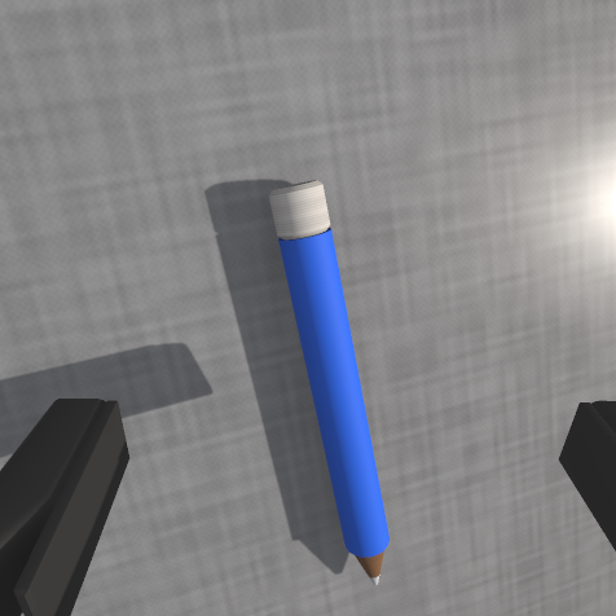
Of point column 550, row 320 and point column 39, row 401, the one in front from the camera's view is point column 39, row 401.
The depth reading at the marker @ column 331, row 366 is 110 mm.
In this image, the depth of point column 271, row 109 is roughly 105 mm.
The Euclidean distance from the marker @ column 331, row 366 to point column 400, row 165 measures 50 mm.
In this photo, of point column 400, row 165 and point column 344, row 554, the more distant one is point column 344, row 554.
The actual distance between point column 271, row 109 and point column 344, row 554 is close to 117 mm.
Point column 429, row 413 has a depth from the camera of 134 mm.
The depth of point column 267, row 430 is 123 mm.
